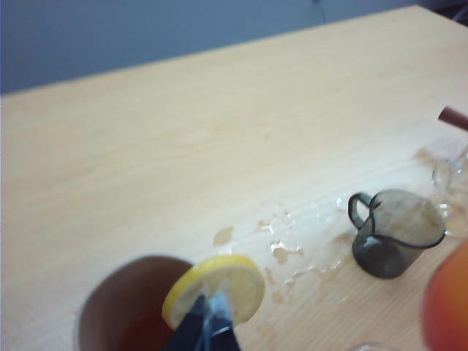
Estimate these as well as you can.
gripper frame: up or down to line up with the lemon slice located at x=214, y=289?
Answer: Down
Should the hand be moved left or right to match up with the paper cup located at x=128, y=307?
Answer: Left
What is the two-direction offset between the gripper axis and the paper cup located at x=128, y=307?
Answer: 2.3 inches to the left, 3.4 inches down
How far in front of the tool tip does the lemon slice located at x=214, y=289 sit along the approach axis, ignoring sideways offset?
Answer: About 2.3 inches
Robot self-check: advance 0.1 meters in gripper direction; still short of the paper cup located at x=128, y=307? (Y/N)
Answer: N
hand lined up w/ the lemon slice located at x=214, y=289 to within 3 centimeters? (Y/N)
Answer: N
